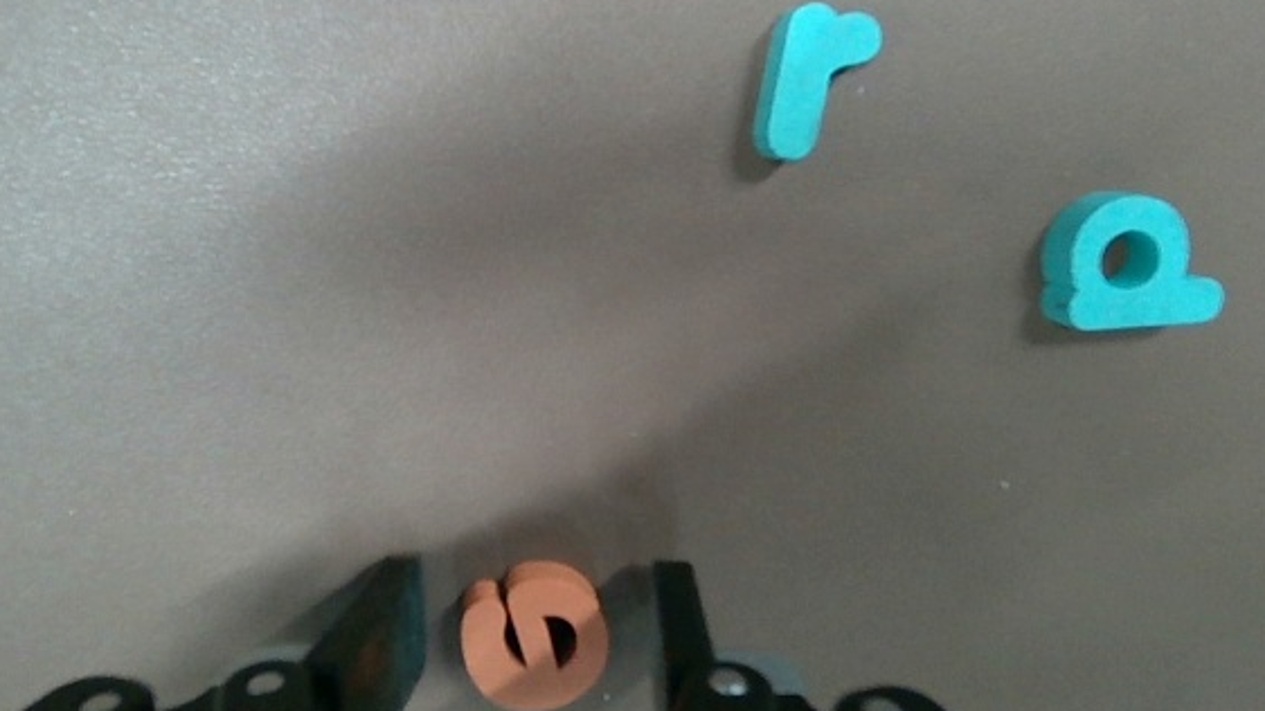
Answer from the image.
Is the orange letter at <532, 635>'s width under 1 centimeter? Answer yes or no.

no

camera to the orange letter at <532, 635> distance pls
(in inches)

5.9 inches

